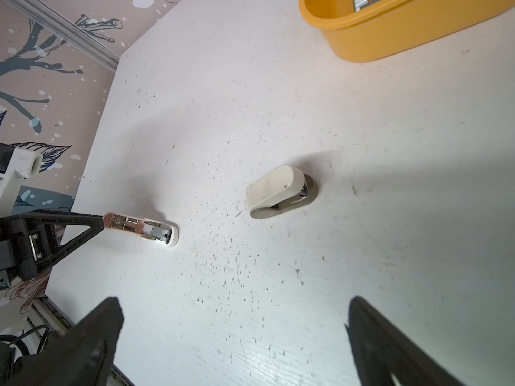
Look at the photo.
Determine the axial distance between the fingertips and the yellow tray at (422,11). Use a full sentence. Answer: The approach-axis offset between the TCP and the yellow tray at (422,11) is 0.125 metres.
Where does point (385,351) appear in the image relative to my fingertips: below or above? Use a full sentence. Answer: Point (385,351) appears below the fingertips in the image.
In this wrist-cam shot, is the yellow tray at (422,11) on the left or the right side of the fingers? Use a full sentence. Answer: Horizontally, the yellow tray at (422,11) is offset from the gripper to the right.
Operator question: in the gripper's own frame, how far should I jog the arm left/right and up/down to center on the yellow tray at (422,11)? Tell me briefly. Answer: Move the gripper 0.130 metres right and 0.110 metres up.
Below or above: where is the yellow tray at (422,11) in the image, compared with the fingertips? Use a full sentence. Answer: The yellow tray at (422,11) appears above the fingertips in the image.
